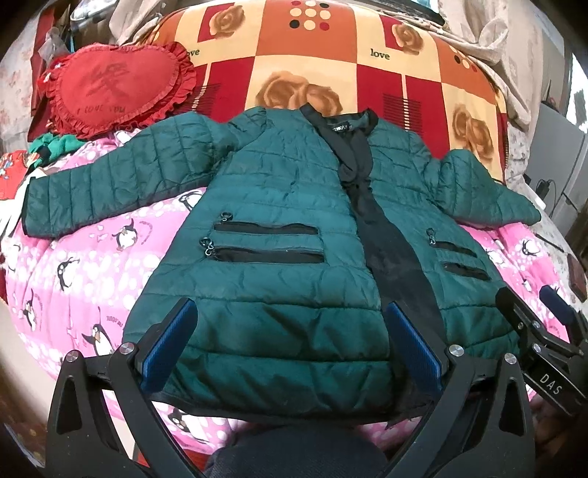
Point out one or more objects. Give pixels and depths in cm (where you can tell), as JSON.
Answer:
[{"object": "pink penguin-print quilt", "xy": [91, 265]}, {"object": "red heart-shaped ruffled cushion", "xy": [114, 88]}, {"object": "dark green quilted puffer jacket", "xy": [279, 265], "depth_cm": 19.8}]

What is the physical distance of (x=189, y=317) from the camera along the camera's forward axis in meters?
0.102

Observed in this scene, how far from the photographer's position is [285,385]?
12.5 centimetres

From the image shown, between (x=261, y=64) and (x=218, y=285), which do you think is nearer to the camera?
(x=218, y=285)

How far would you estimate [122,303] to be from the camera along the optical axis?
0.174m

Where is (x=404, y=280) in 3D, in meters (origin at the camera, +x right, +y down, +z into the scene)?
(0.113, 0.039, 0.203)

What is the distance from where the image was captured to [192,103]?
0.460 m

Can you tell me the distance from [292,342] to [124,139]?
52.4 cm

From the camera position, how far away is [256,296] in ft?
0.562

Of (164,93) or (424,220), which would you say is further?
(164,93)

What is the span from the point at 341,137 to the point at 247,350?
0.425 m

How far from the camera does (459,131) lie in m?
0.459

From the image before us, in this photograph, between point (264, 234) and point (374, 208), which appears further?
point (374, 208)

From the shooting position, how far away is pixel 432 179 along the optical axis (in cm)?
40.1

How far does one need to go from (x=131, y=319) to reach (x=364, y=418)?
19.6 cm

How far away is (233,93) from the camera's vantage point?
0.462m

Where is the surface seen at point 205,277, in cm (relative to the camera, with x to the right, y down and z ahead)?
(-7.3, 3.1, 18.3)

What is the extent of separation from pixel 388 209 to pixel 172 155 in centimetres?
34.8
